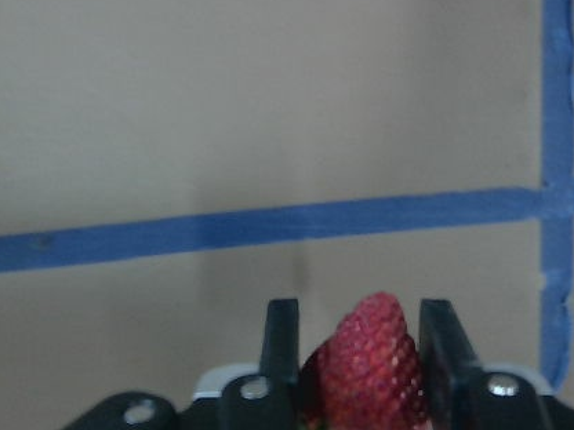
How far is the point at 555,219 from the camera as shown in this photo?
17.7 cm

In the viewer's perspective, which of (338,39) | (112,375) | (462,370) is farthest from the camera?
(112,375)

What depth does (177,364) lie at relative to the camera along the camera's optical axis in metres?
0.18

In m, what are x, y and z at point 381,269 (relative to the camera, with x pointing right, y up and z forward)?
(0.026, -0.015, 0.177)

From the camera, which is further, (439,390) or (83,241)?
(83,241)

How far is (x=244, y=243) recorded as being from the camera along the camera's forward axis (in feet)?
0.56

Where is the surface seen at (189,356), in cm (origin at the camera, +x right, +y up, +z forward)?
(-2.7, -3.9, 18.0)

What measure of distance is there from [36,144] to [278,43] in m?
0.07

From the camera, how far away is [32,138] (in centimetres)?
16.1

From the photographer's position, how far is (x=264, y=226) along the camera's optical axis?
0.17 meters

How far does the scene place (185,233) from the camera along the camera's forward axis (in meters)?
0.17

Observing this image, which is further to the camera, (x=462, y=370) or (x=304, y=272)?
(x=304, y=272)

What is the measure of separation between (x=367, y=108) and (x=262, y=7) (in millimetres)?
36

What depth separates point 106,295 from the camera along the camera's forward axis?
6.84 inches

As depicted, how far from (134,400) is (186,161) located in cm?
6.9

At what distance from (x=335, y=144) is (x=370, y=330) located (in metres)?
0.05

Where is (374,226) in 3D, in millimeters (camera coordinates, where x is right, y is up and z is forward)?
(24, -3, 174)

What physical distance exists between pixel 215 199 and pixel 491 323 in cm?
8.6

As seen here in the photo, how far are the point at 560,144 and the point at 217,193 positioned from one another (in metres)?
0.09

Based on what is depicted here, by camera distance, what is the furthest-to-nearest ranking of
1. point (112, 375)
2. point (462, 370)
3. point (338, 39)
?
point (112, 375), point (338, 39), point (462, 370)

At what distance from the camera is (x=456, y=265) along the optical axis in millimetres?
179

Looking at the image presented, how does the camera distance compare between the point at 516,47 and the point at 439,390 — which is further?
the point at 516,47

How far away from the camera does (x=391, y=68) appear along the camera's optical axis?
0.16 metres
